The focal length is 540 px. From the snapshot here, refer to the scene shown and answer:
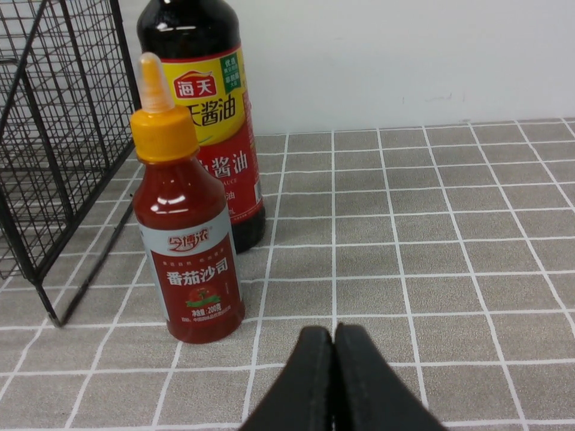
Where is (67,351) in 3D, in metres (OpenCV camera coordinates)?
(-0.140, 0.086, 0.353)

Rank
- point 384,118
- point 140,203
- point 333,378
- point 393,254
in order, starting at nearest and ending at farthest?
point 333,378
point 140,203
point 393,254
point 384,118

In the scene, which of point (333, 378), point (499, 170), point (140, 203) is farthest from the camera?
point (499, 170)

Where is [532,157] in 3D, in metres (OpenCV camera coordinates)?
(0.236, -0.056, 0.514)

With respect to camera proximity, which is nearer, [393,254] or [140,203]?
[140,203]

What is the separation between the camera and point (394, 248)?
412 millimetres

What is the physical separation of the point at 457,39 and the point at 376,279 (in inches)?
11.69

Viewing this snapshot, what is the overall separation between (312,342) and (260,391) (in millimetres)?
218

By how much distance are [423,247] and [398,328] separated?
92mm

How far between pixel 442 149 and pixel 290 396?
1.624 feet

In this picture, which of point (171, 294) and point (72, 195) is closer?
point (171, 294)

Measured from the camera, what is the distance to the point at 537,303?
0.35 metres

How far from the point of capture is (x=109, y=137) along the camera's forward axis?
0.60 m

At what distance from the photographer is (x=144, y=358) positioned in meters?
0.34

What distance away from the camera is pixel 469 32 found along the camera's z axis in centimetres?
54.0

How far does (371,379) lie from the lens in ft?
0.29

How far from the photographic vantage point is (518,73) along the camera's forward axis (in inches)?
22.10

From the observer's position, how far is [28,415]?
31.4 centimetres

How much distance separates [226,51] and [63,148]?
1.080ft

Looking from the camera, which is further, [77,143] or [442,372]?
[77,143]

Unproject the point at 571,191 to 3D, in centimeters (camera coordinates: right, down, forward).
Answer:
(24.5, -2.0, 45.9)

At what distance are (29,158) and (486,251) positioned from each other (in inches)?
17.08

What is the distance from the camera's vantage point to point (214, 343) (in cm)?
34.5
